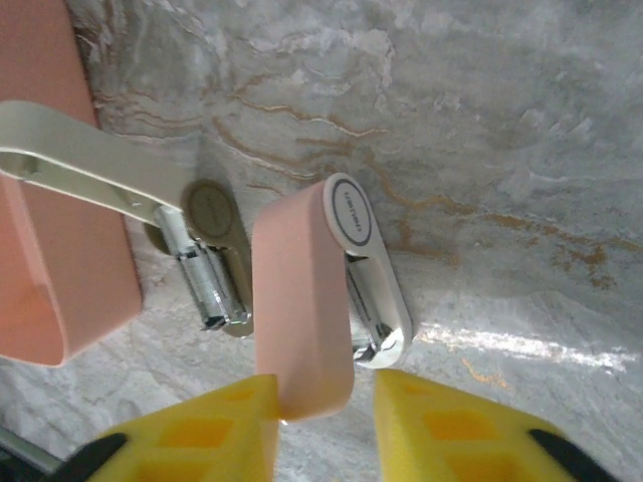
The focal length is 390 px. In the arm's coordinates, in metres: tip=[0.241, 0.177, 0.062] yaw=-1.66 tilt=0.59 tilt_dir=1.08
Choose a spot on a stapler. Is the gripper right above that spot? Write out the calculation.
Stapler: at (332, 311)
Spot straight below the gripper: (331, 385)
Offset right in the image ≈ -0.004 m
Offset up in the image ≈ 0.016 m
Image right, in the arm's axes = (cos(yaw), sin(yaw)) = (cos(-1.66), sin(-1.66)) = (-0.089, -0.996)
Image up, in the arm's axes = (-sin(yaw), cos(yaw)) = (0.996, -0.089)
Move = offset right * image right + offset up * image up = -0.004 * (-0.089, -0.996) + 0.016 * (0.996, -0.089) = (0.016, 0.003) m
Goal = tip + move = (0.241, 0.177) + (0.016, 0.003) = (0.257, 0.180) m
Distance to move = sqrt(0.016^2 + 0.003^2) = 0.016 m
Lined up (within 0.02 m)? 0.016 < 0.02, so yes
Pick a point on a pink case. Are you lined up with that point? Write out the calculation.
Pink case: at (70, 290)
Spot straight below the gripper: (331, 385)
Offset right in the image ≈ -0.135 m
Offset up in the image ≈ -0.001 m
Image right, in the arm's axes = (cos(yaw), sin(yaw)) = (cos(-1.66), sin(-1.66)) = (-0.089, -0.996)
Image up, in the arm's axes = (-sin(yaw), cos(yaw)) = (0.996, -0.089)
Move = offset right * image right + offset up * image up = -0.135 * (-0.089, -0.996) + (-0.001) * (0.996, -0.089) = (0.011, 0.135) m
Goal = tip + move = (0.241, 0.177) + (0.011, 0.135) = (0.252, 0.312) m
Distance to move = sqrt(0.011^2 + 0.135^2) = 0.135 m
Lined up (within 0.02 m)? 0.135 >= 0.02, so no
